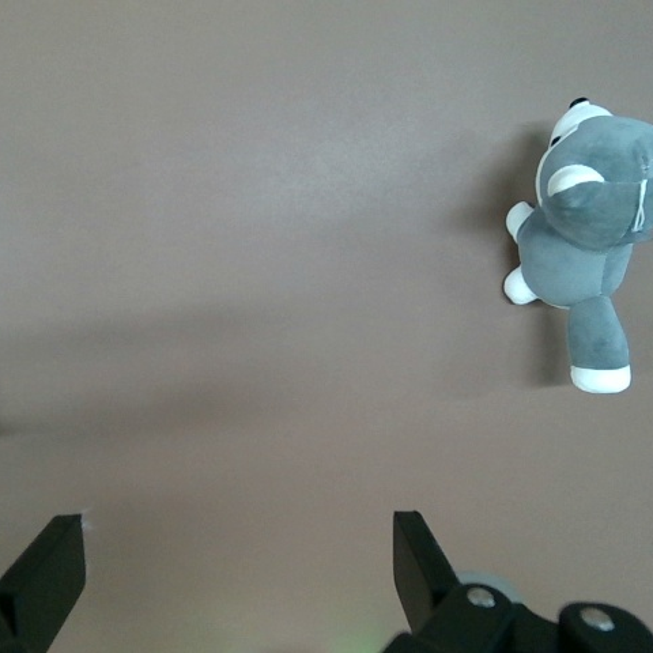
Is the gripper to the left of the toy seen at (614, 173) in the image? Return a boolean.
true
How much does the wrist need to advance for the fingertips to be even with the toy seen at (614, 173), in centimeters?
about 28cm
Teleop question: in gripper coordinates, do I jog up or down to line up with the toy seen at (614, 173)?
up
